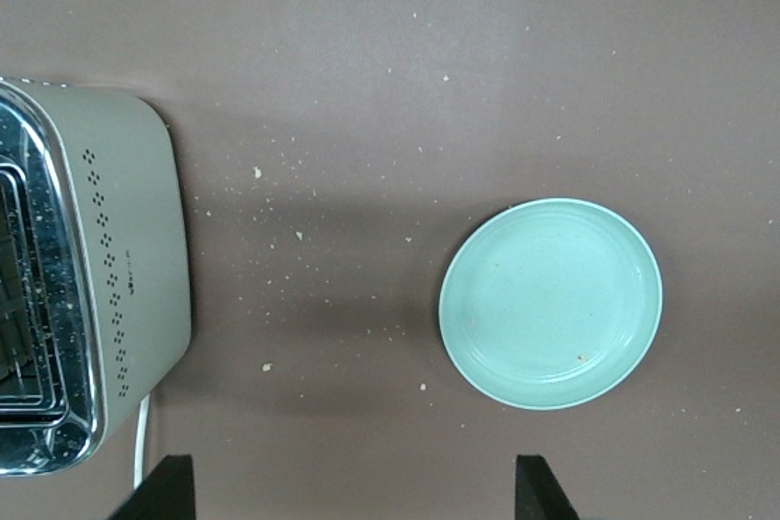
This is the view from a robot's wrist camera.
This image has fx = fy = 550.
Question: Which image direction, right or left, takes a centred tool toward the pale mint-green round plate near (550, 297)?
Answer: right

Question: Which way should the camera pan to push the toaster further from the centre of the view, left or right?
Answer: right

